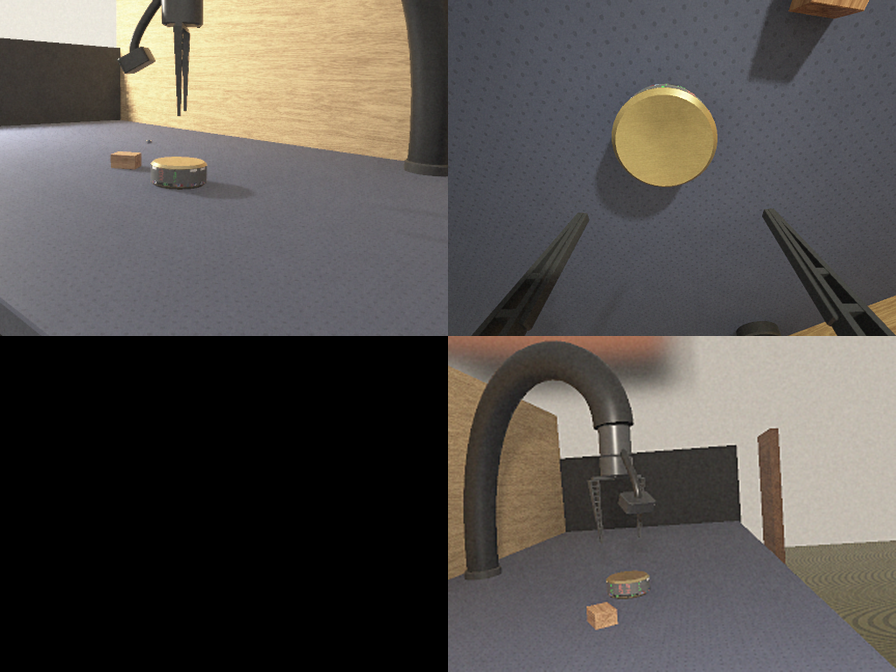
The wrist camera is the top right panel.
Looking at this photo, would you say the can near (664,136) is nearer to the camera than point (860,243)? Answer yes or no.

Yes

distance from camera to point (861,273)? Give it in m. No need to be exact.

0.30 metres

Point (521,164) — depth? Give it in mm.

191 millimetres

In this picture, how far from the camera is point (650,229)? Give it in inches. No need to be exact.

10 inches

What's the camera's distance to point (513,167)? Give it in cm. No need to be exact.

19 centimetres

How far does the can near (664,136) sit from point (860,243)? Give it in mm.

325 millimetres

